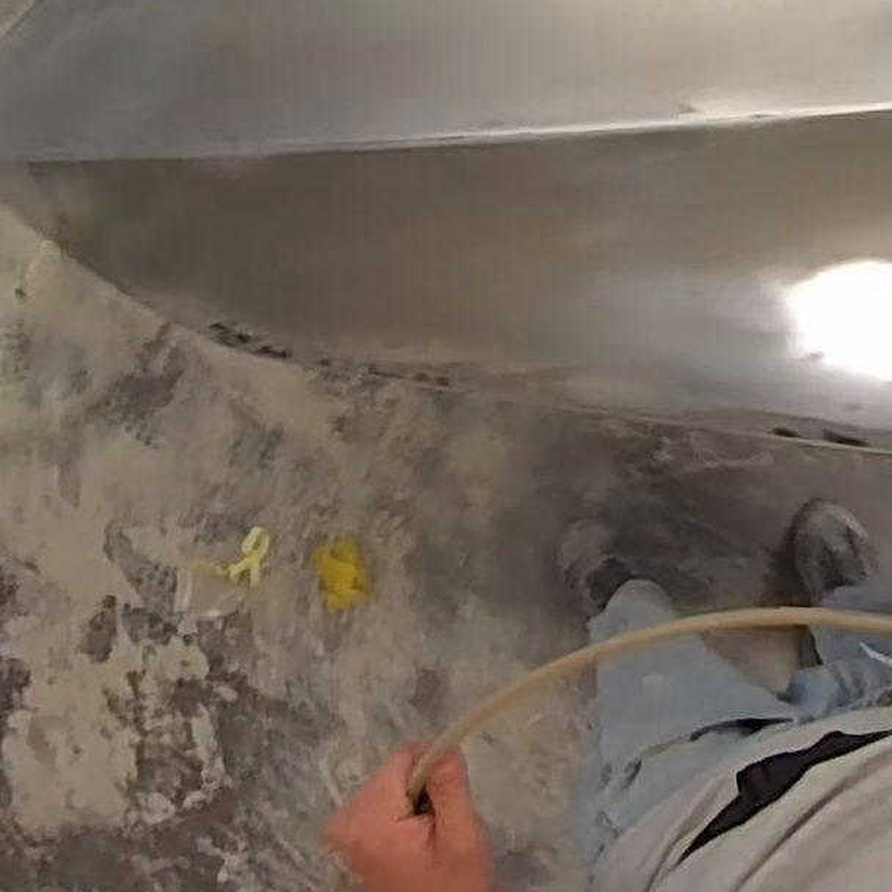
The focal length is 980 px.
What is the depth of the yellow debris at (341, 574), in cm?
151.1
